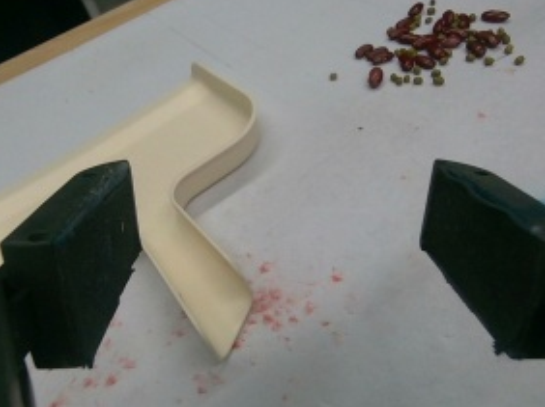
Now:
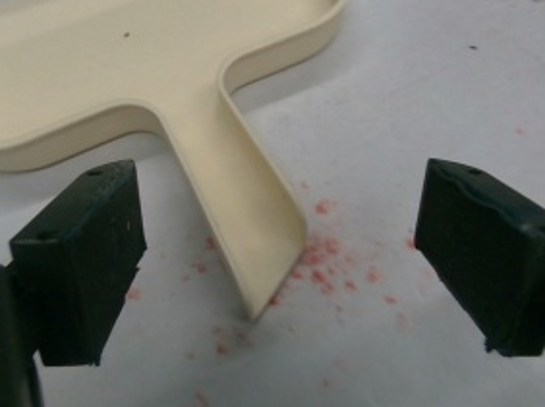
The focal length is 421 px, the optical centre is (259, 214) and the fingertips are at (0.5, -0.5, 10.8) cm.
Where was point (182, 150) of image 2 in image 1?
[152, 251]
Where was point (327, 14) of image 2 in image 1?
[243, 131]
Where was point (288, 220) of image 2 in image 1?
[239, 282]
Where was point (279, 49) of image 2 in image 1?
[214, 164]
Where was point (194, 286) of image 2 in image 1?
[175, 348]
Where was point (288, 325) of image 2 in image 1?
[250, 360]
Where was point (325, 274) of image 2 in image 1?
[273, 316]
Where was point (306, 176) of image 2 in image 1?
[249, 248]
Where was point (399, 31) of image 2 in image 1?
[304, 130]
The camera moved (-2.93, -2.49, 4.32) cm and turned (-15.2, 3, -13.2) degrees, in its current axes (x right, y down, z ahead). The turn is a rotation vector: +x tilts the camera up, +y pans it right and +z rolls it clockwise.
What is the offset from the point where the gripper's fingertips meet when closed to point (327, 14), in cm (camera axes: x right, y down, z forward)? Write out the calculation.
Same point in image 1: (243, 131)
Lens distortion: small
With the camera's turn undone = (243, 131) rotated by (15.2, -3, 13.2) degrees = (253, 2)
Shift in x = 253 - 327 = -74 px
Pixels from centre = 253 - 259 = -6 px
Depth = (focal length * move right - pixels from centre * move ahead) / shift = (421 * (-2.93) - (-6) * 4.32) / (-74) = (-1233.53 - (-25.92)) / (-74) = -1207.61 / (-74) = 16.3 cm
Right of the camera = (x - centre x) * depth / focal length = (327 - 259) * 16.3 / 421 = 2.6 cm
Down from the camera = (y - centre y) * depth / focal length = (14 - 214) * 16.3 / 421 = -7.7 cm
Offset = (right, down, depth) - fingertips = (2.6, -7.7, 16.3) - (0.5, -0.5, 10.8) = (2.1, -7.2, 5.5) cm
If I closed now, would that point be between the fingertips? no
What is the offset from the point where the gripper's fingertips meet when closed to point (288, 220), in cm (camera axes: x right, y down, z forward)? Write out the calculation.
Same point in image 1: (239, 282)
Lens distortion: small
With the camera's turn undone = (239, 282) rotated by (15.2, -3, 13.2) degrees = (215, 162)
Shift in x = 215 - 288 = -73 px
Pixels from centre = 215 - 259 = -44 px
Depth = (focal length * move right - pixels from centre * move ahead) / shift = (421 * (-2.93) - (-44) * 4.32) / (-73) = (-1233.53 - (-190.08)) / (-73) = -1043.45 / (-73) = 14.3 cm
Right of the camera = (x - centre x) * depth / focal length = (288 - 259) * 14.3 / 421 = 1.0 cm
Down from the camera = (y - centre y) * depth / focal length = (220 - 214) * 14.3 / 421 = 0.2 cm
Offset = (right, down, depth) - fingertips = (1.0, 0.2, 14.3) - (0.5, -0.5, 10.8) = (0.5, 0.7, 3.5) cm
If I closed now, would that point be between the fingertips? no
